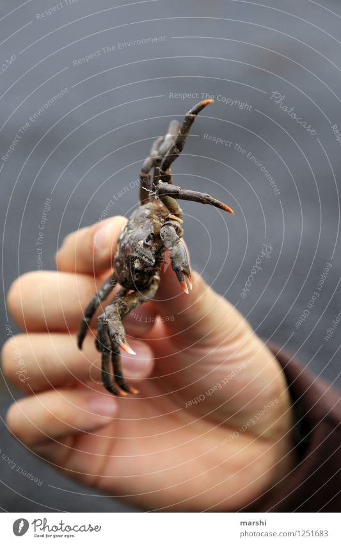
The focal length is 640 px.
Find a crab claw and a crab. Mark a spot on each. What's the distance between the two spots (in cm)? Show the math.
Crab claw: at (181, 266), depth ≈ 25.0 cm
Crab: at (144, 251), depth ≈ 27.0 cm
Difference in the image plane ≈ 1.7 cm
Depth difference = 27.0 - 25.0 = 2.0 cm
Straight-line distance = √(difference in the image plane² + depth difference²) = √(1.7² + 2.0²) = 2.6 cm
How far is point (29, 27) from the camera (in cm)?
32.6
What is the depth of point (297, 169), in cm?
34.2
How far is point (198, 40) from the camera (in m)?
0.335
